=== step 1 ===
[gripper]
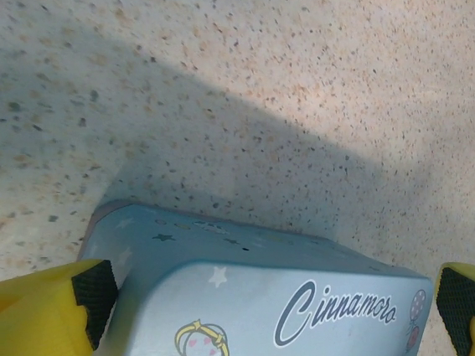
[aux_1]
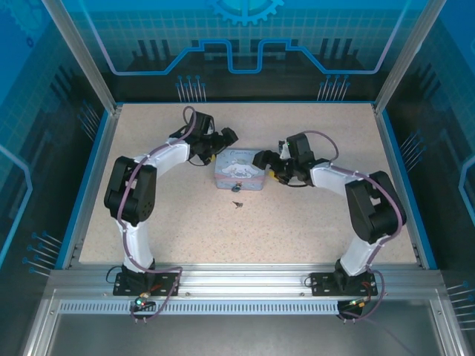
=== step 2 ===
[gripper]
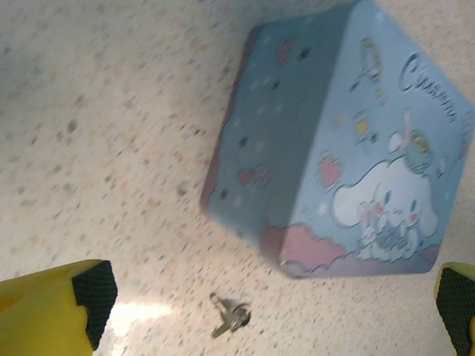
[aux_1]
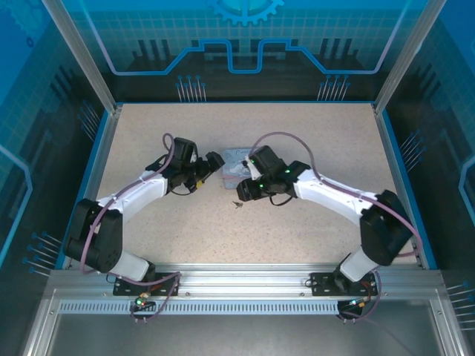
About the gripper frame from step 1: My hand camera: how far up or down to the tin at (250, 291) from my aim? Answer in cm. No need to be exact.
Down 1 cm
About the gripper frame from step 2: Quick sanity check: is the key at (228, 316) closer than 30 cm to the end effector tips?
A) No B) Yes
B
